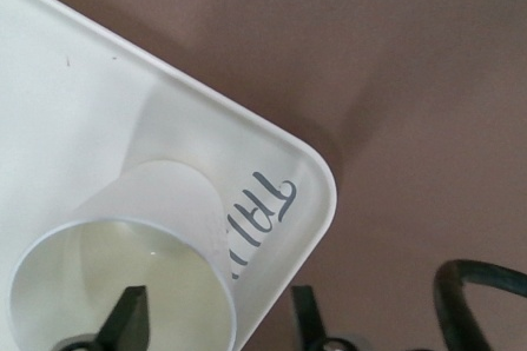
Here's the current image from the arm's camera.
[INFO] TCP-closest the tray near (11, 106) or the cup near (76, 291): The cup.
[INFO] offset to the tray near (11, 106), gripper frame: 0.101 m to the left, 0.070 m up, 0.061 m forward.
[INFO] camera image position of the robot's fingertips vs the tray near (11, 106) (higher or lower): Lower.
